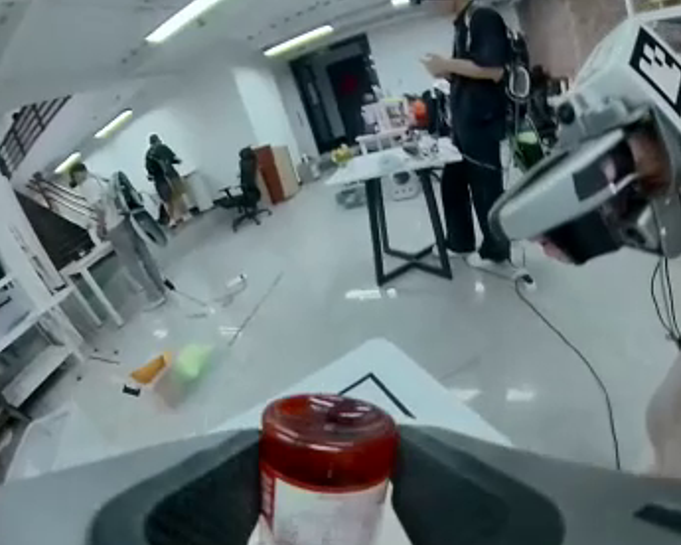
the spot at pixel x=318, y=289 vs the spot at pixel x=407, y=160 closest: the spot at pixel x=407, y=160
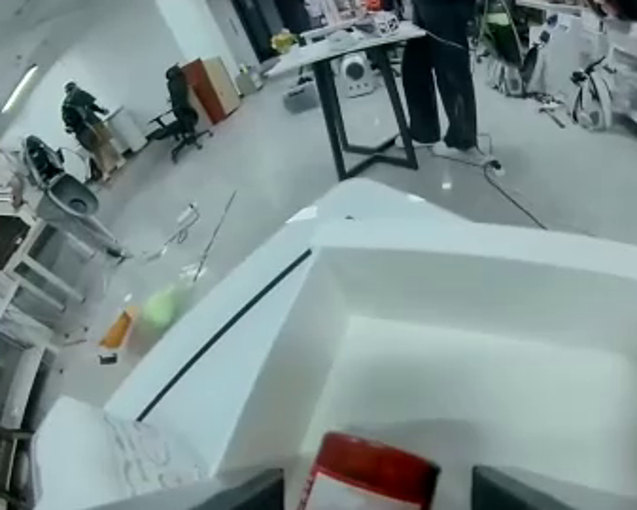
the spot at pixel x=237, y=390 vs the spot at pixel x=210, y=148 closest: the spot at pixel x=237, y=390
